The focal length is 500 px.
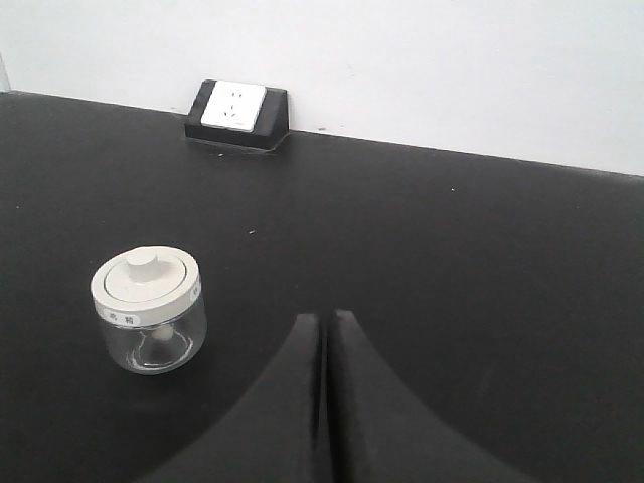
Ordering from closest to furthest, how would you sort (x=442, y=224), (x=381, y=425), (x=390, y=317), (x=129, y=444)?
(x=381, y=425) → (x=129, y=444) → (x=390, y=317) → (x=442, y=224)

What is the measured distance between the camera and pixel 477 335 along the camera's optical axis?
17.77 inches

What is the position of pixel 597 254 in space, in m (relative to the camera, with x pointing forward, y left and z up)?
(0.560, -0.310, -0.031)

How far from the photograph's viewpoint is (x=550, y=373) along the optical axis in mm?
417

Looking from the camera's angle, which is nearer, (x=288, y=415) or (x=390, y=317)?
(x=288, y=415)

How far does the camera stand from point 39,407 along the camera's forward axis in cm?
38.1

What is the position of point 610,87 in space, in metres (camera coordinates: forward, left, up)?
(0.668, -0.388, 0.189)

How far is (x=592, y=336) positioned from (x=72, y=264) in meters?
0.52

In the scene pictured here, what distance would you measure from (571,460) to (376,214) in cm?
33.9

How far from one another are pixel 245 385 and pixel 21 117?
27.83 inches

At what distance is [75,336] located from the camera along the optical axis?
44.2 cm

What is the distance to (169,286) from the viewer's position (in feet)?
1.22

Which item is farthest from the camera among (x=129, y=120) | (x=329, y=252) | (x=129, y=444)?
(x=129, y=120)

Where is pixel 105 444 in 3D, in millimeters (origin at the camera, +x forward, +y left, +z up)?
(357, 156, -156)

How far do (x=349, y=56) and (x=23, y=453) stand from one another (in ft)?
2.06

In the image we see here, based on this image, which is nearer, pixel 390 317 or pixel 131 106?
pixel 390 317

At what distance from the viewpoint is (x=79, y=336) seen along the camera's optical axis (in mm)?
442

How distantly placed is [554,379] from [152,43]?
76.5 cm

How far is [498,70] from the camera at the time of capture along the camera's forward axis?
0.70 meters

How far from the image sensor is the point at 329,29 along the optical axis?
2.392ft

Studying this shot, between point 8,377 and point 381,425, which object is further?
point 8,377

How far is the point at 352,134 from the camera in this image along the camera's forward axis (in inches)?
31.95

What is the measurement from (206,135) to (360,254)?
36.8 centimetres
